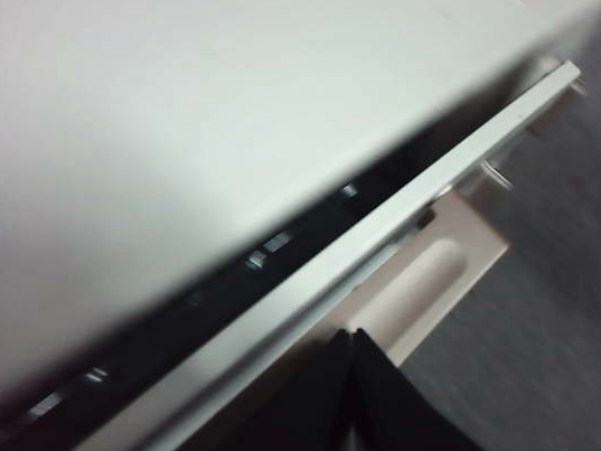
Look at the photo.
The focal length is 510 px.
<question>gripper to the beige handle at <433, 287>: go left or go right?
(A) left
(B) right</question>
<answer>B</answer>
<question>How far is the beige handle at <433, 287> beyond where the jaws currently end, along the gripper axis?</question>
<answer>1.8 cm</answer>
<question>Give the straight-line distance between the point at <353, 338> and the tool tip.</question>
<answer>1.0 cm</answer>
